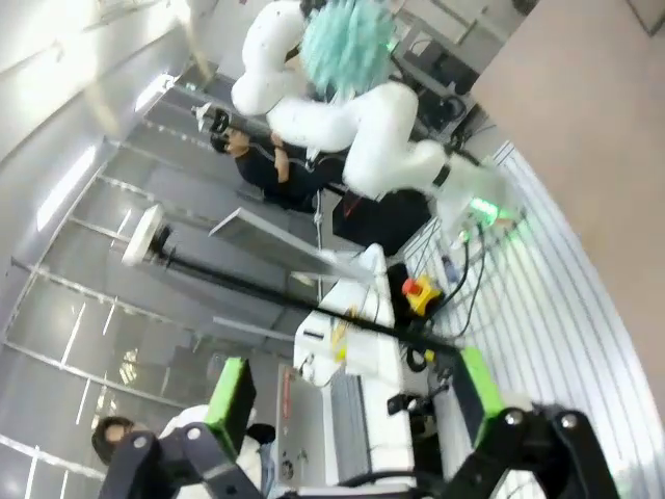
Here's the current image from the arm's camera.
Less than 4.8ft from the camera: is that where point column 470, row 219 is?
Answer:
yes
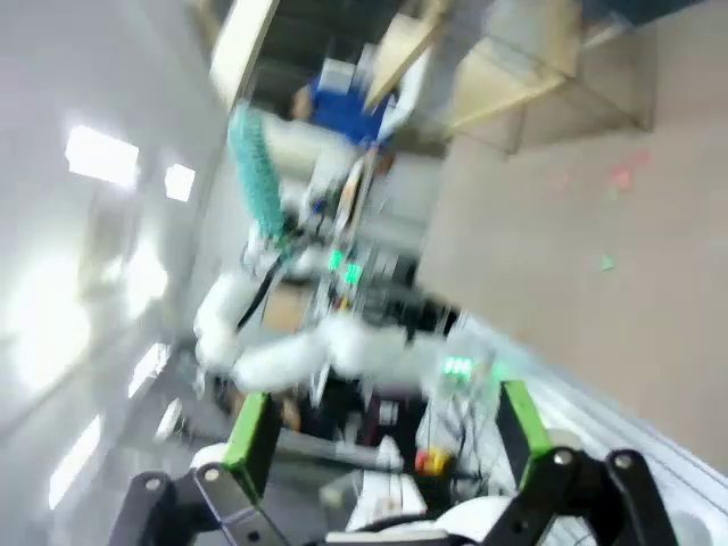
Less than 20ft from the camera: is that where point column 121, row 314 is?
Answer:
yes
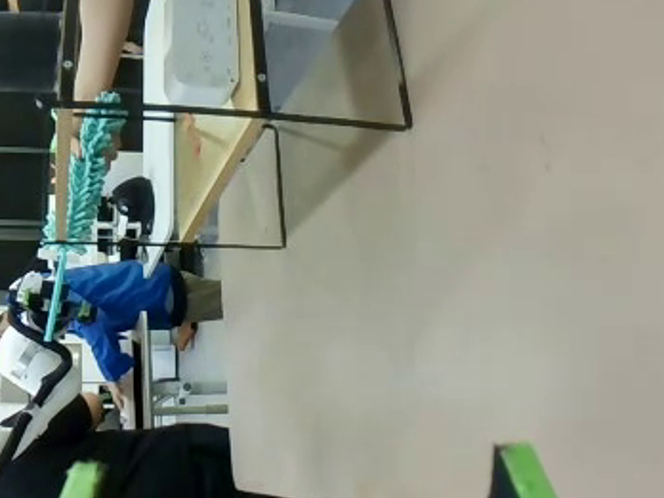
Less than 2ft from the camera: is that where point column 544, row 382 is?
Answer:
yes
